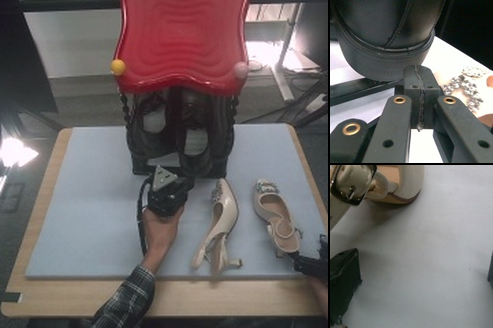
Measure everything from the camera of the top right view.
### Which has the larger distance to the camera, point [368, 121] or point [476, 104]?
point [368, 121]

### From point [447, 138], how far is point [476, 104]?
roughly 7 cm

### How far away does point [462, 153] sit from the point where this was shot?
roughly 5 cm

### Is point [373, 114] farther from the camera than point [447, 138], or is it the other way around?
point [373, 114]

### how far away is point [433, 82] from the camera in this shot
roughly 9 cm

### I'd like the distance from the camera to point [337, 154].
roughly 5 cm

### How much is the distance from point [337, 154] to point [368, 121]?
roughly 15 cm

